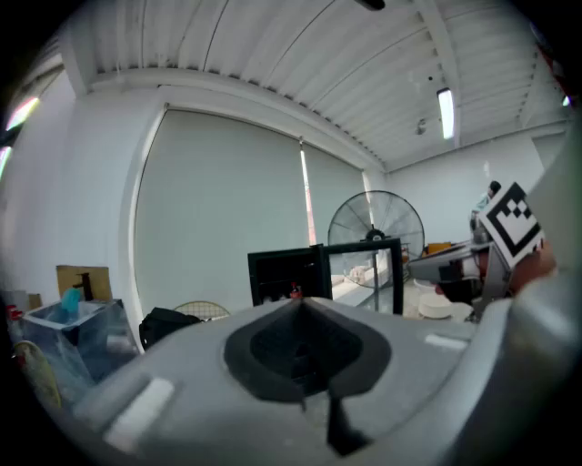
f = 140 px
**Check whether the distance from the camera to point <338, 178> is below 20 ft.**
Yes

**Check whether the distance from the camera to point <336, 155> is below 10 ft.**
Yes

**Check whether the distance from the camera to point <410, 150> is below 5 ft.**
No

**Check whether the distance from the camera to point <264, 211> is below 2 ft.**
No

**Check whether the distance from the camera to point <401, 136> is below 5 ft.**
No

